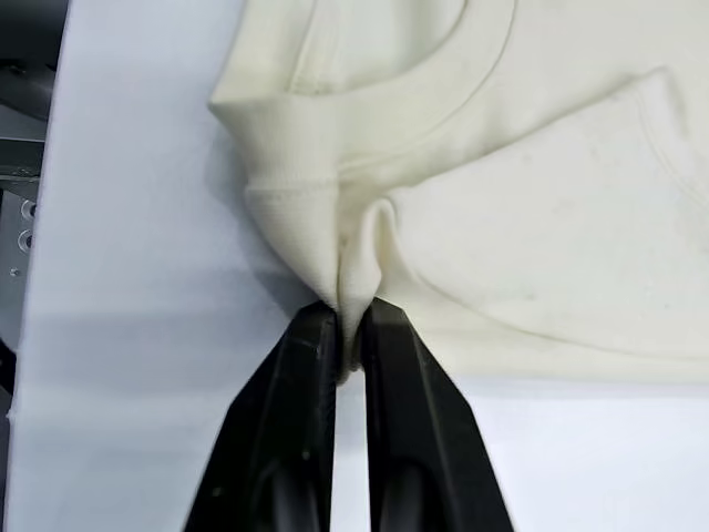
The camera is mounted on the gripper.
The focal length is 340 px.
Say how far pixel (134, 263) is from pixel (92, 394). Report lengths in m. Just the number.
0.034
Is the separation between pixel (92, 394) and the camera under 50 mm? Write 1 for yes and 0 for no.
0
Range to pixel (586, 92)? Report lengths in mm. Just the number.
109
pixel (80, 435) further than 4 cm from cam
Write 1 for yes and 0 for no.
1
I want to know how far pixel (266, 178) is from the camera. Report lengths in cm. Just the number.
8.3
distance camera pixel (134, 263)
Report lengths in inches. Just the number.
3.4
